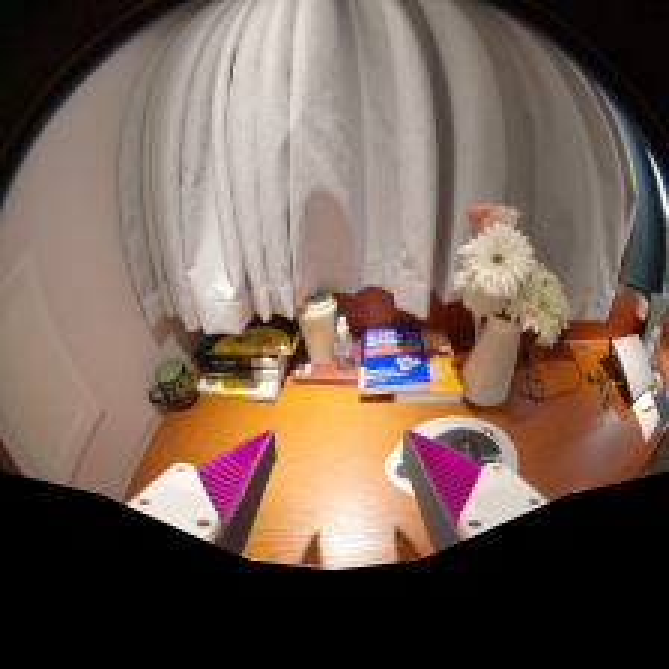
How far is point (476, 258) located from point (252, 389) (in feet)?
1.88

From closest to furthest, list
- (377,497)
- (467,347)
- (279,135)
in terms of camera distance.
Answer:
(279,135) < (377,497) < (467,347)

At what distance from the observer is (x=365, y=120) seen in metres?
0.43

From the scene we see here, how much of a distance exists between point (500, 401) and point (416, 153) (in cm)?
56.1

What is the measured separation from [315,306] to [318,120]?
38.9cm

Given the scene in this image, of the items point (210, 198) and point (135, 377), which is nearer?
point (210, 198)

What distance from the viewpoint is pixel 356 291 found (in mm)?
630

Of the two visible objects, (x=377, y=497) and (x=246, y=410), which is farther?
(x=246, y=410)

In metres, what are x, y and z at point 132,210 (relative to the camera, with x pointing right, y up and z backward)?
(-0.475, 0.289, -0.414)

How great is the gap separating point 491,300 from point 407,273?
0.555ft

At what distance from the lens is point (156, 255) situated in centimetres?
51.2

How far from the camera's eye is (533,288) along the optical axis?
1.118 feet

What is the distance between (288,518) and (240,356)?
16.29 inches

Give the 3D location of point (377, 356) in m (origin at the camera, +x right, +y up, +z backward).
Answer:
(0.106, -0.057, -0.640)

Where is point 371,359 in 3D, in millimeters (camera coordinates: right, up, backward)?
(90, -64, -637)

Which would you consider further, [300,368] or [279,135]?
[300,368]

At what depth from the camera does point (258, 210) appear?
0.41 m

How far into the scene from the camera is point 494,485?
0.08m

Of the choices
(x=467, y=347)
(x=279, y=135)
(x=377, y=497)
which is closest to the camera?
(x=279, y=135)

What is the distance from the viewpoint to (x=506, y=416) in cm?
50.0

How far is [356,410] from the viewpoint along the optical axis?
580 mm

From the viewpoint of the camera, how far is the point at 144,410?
0.53 metres

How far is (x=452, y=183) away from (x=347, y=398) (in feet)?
1.76
